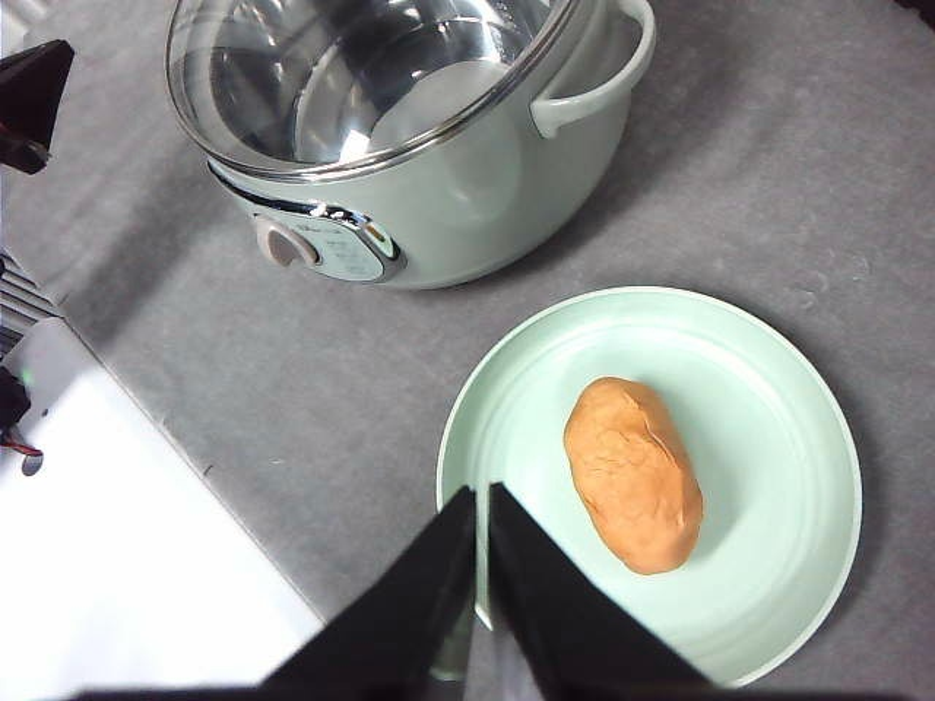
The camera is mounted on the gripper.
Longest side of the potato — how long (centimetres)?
around 9.2 cm
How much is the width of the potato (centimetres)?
5.3 cm
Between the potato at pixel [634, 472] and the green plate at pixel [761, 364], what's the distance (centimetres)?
They're about 9.2 cm apart.
